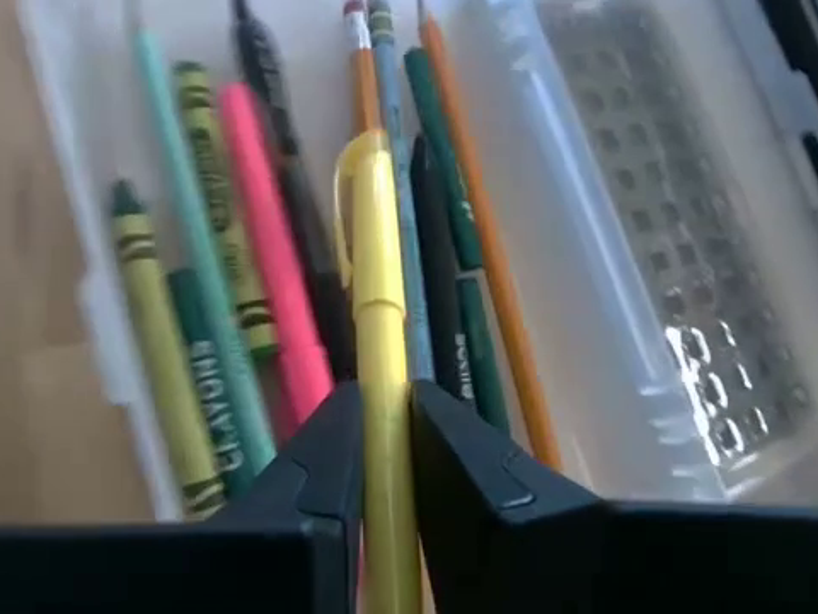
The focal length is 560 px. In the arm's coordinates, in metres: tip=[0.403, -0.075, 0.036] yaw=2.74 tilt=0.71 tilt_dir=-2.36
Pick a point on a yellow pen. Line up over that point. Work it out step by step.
Yellow pen: at (380, 324)
Where the gripper would land: (319, 421)
Error right in the image ≈ -0.004 m
Error up in the image ≈ 0.012 m
Image right, in the arm's axes = (cos(yaw), sin(yaw)) = (cos(2.74), sin(2.74)) = (-0.920, 0.391)
Image up, in the arm's axes = (-sin(yaw), cos(yaw)) = (-0.391, -0.920)
Move = error right × image right + error up × image up = -0.004 × (-0.920, 0.391) + 0.012 × (-0.391, -0.920) = (-0.001, -0.013) m
New position = tip + move = (0.403, -0.075) + (-0.001, -0.013) = (0.402, -0.088) m
Length of the move = √((-0.001)² + (-0.013)²) = 0.013 m
Lined up already (within 0.02 m)? 0.013 < 0.02, so yes
